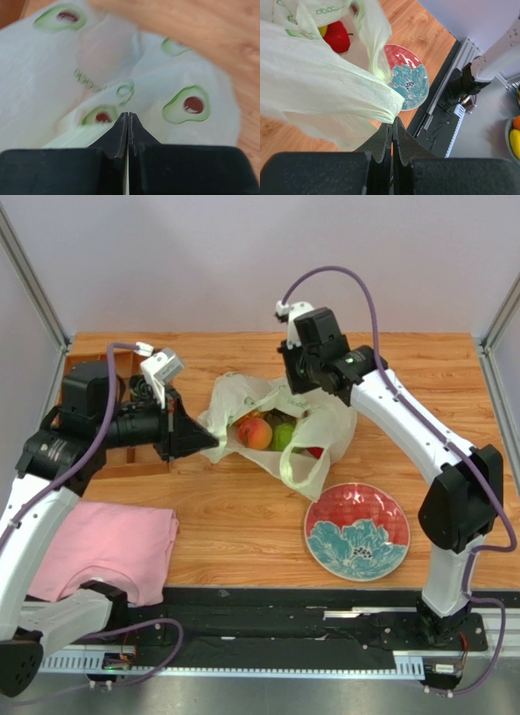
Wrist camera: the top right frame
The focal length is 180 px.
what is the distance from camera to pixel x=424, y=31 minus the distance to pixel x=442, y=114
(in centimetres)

9.7 centimeters.

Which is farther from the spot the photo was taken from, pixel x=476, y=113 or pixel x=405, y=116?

I'd go with pixel x=476, y=113.

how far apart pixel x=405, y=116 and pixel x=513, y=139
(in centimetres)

About 45.9 centimeters apart.

